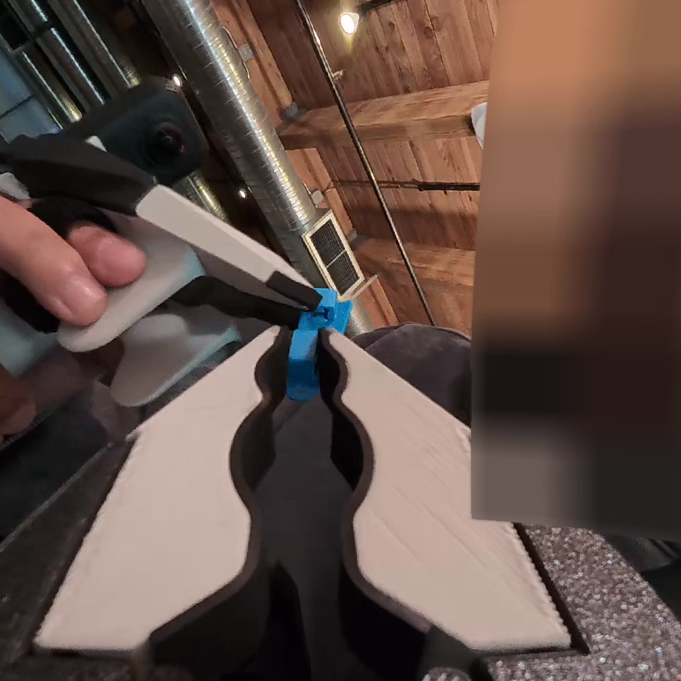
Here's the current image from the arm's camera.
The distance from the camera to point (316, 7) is 151 inches.
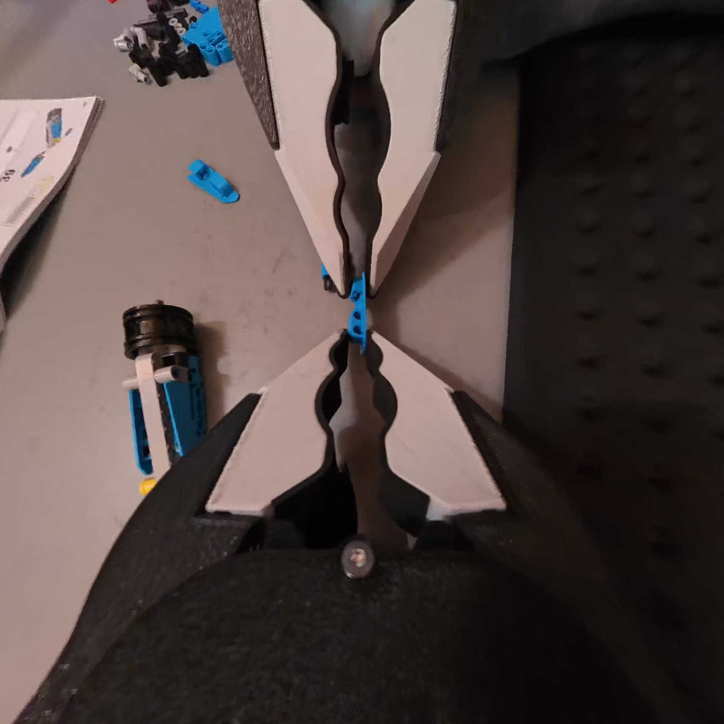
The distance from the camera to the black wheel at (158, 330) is 6 inches.
